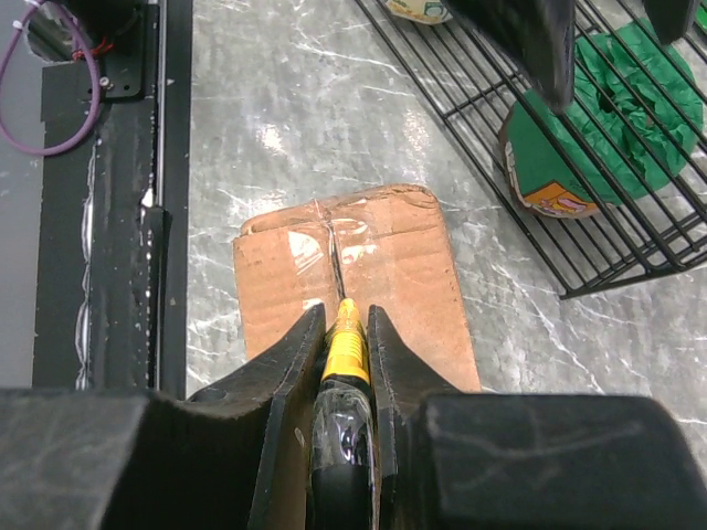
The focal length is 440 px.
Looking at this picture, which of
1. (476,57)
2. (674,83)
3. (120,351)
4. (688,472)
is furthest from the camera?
(476,57)

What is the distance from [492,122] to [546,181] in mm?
127

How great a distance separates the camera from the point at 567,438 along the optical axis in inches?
1.22

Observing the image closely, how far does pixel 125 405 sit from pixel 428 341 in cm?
16.9

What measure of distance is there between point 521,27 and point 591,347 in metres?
0.320

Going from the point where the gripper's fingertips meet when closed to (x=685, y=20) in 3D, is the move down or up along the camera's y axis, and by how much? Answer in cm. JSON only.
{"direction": "up", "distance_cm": 12.6}

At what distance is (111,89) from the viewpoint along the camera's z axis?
0.465 metres

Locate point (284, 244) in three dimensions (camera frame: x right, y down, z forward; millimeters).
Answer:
(-36, -8, 203)

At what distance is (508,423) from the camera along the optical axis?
32mm

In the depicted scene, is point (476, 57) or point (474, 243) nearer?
point (474, 243)

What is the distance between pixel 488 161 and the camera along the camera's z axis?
0.434 m

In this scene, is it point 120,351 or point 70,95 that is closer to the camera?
point 120,351

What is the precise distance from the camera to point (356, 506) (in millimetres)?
72

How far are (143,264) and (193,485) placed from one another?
1.462 feet

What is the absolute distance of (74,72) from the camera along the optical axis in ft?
1.553

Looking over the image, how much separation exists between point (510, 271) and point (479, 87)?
0.190 metres

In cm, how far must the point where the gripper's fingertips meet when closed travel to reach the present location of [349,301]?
2.2

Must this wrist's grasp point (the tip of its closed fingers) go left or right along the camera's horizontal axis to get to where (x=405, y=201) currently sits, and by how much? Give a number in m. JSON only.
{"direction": "right", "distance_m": 0.026}

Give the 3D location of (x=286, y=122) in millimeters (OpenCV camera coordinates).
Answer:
(-79, -148, 456)

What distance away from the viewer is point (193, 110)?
0.465m

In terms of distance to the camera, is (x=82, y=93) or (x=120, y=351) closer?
(x=120, y=351)

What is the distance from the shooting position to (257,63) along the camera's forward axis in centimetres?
47.0

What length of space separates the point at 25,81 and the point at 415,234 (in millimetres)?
519

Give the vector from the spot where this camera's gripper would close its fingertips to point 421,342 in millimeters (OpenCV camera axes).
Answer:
(32, 17, 44)

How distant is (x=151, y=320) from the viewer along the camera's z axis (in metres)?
0.429

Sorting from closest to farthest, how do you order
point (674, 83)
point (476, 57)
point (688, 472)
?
point (688, 472), point (674, 83), point (476, 57)

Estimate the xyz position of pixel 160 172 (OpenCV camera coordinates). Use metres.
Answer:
(-0.213, -0.095, 0.457)
